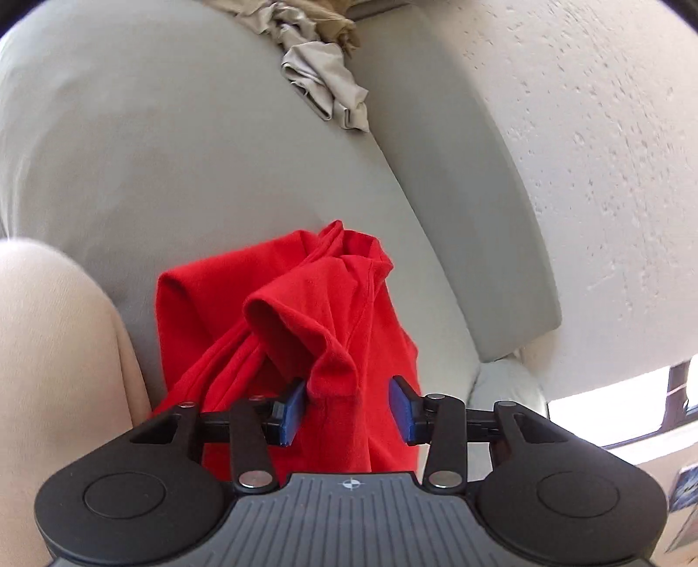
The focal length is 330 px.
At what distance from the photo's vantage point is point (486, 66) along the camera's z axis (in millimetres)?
589

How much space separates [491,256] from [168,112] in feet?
2.173

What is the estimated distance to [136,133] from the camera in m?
0.155

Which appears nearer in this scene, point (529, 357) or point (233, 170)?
point (233, 170)

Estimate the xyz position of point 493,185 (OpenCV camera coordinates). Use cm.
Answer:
(30.8, -26.3, 62.5)

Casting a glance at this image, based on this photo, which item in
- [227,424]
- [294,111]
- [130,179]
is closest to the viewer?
[227,424]

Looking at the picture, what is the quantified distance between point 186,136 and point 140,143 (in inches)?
1.89

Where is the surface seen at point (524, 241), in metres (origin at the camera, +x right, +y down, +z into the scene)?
(0.393, -0.148, 0.657)

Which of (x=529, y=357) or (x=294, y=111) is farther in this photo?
(x=529, y=357)

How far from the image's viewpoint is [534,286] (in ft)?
2.254

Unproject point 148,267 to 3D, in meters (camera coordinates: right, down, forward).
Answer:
(-0.115, -0.022, 0.157)

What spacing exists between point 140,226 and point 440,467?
0.189 m

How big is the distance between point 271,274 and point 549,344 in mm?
932

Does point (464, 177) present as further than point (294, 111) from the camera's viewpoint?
Yes

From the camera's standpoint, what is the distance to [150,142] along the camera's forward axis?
0.539 ft

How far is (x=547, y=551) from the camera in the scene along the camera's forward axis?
3.6cm

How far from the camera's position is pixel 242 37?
0.976ft

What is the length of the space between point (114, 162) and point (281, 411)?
0.174 meters

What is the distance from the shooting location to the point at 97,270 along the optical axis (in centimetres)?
13.2

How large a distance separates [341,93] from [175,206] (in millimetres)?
362

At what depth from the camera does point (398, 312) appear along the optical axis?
43.1 centimetres

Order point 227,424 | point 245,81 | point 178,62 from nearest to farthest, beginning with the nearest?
1. point 227,424
2. point 178,62
3. point 245,81

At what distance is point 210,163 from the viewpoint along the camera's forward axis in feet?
0.713
